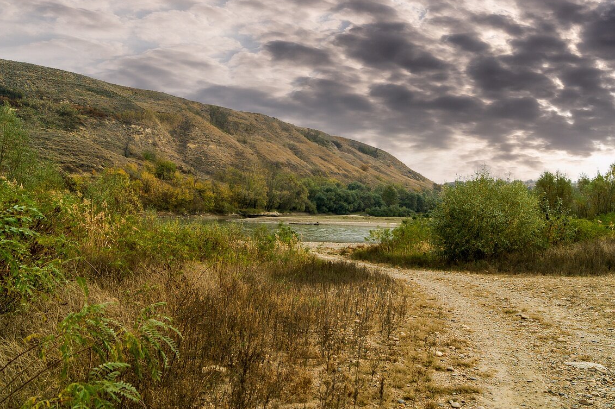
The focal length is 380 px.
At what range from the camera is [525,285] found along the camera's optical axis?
11971 mm

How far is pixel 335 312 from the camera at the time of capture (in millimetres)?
7670

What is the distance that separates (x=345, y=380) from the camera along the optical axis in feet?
16.2

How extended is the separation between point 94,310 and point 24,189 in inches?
214

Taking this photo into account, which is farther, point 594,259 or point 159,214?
point 159,214

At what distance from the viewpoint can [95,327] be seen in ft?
12.6

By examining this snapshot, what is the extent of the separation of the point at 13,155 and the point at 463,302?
27.2m

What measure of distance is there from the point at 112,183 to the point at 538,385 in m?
18.0

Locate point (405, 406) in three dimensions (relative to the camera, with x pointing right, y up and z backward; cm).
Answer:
(116, -239, -445)

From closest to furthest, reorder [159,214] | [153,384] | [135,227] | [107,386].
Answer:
[107,386], [153,384], [135,227], [159,214]

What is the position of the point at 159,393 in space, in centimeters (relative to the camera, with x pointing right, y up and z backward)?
(-140, -179, -360)

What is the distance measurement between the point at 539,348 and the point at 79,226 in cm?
991

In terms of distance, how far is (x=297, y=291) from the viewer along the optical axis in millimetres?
8903

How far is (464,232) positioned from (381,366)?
12.4 meters

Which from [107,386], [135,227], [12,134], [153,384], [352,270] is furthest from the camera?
[12,134]

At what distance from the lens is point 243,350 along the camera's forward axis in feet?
16.6

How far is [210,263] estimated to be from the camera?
9879mm

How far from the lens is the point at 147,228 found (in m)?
11.8

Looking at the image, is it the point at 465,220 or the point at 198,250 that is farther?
the point at 465,220

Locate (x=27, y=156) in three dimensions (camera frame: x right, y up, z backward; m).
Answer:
(-18.25, 3.15, -24.90)

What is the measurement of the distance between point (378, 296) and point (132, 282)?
19.8 feet

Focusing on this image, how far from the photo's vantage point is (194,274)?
24.1ft

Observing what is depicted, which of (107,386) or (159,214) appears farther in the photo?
(159,214)
